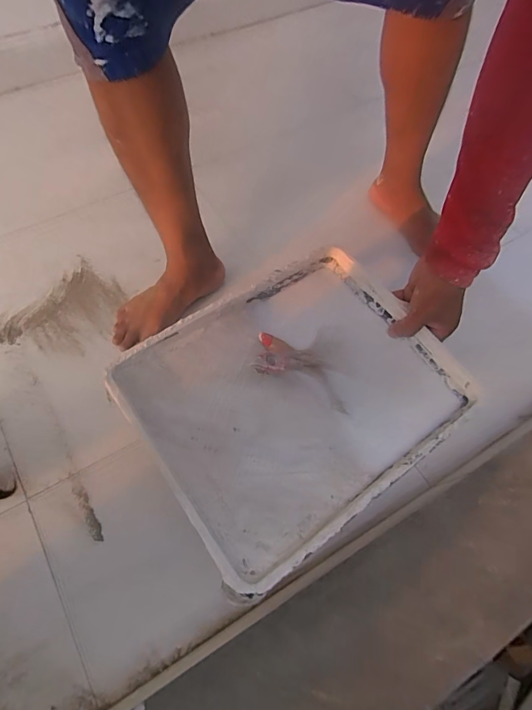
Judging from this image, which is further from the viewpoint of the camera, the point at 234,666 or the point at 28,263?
the point at 28,263

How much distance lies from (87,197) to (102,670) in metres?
0.79

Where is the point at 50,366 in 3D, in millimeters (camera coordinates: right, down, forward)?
(-351, 20, 614)

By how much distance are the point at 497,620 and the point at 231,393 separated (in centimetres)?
35.8

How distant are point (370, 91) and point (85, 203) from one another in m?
0.70

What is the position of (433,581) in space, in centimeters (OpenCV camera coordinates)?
(18.0, 24.7, 44.9)

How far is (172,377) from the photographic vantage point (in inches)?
17.76

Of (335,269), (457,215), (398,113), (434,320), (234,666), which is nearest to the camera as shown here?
(234,666)

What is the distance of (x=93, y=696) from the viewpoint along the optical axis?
1.407 feet

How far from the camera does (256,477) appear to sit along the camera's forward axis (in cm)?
41.7

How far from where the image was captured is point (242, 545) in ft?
1.24

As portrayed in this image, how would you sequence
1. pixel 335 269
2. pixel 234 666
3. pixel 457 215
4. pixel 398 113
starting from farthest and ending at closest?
pixel 398 113 → pixel 335 269 → pixel 457 215 → pixel 234 666

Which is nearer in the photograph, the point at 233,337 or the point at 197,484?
the point at 197,484

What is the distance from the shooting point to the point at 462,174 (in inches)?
16.70

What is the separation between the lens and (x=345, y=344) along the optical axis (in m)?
0.52

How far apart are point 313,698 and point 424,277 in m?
0.45

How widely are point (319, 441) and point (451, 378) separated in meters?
0.19

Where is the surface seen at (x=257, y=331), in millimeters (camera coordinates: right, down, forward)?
(-13, -29, 509)

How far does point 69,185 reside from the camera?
2.635 feet

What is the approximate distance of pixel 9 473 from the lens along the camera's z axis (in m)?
0.53

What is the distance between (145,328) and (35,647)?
1.439 feet

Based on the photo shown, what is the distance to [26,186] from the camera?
0.80m

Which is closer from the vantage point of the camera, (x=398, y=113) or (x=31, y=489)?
(x=31, y=489)
